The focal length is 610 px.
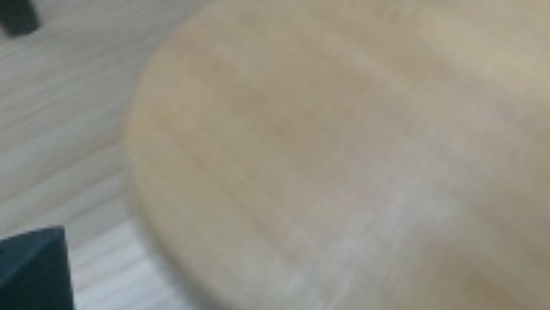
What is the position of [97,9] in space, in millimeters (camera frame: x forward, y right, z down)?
(254, -71, -58)

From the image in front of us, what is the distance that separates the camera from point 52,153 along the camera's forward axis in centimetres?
20.4

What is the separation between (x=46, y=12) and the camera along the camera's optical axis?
0.255m

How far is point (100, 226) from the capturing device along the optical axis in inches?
7.24

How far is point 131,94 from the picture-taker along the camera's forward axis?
220mm

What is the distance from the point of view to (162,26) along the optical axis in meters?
0.243

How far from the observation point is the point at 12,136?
210 millimetres

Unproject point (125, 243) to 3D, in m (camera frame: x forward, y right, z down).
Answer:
(0.179, -0.043, 0.026)

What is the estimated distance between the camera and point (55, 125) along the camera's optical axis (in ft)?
0.696

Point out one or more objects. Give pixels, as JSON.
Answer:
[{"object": "jar", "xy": [432, 164]}]

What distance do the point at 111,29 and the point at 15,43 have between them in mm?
37

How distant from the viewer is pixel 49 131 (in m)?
0.211
